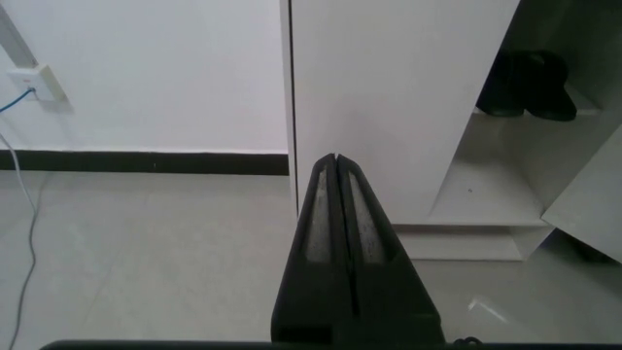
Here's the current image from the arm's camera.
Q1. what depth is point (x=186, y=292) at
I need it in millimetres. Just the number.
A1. 724

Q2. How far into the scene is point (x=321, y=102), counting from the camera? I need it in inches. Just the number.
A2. 17.8

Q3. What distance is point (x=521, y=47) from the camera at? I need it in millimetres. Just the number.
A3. 687

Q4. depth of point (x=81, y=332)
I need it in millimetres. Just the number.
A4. 646

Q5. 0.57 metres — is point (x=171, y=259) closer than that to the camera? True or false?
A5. False

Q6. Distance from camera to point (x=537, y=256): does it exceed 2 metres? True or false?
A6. False

